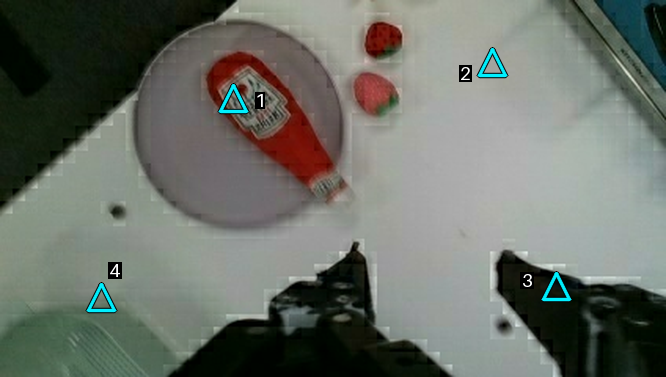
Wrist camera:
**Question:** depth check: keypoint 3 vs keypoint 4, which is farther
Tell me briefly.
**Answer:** Looking at keypoint 3 and keypoint 4, the one further back is keypoint 4.

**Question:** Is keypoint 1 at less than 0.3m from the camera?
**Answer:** No

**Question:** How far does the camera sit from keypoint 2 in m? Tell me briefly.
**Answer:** Keypoint 2 lies at roughly 0.603m from the camera.

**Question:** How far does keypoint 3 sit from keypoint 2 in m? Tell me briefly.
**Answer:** A string stretched from keypoint 2 to keypoint 3 would measure 0.517m.

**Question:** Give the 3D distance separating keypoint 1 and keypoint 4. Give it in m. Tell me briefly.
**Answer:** The direct distance between keypoint 1 and keypoint 4 works out to 0.286m.

